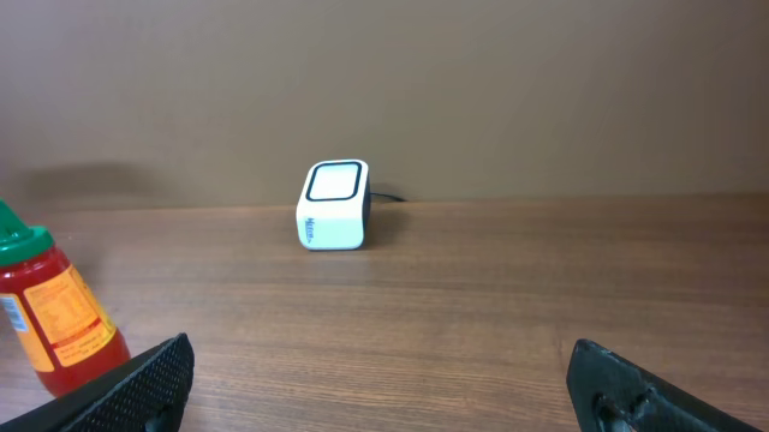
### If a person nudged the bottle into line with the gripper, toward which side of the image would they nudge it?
right

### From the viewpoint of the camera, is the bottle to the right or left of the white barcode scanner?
left

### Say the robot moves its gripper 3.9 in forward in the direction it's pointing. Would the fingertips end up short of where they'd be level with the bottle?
yes

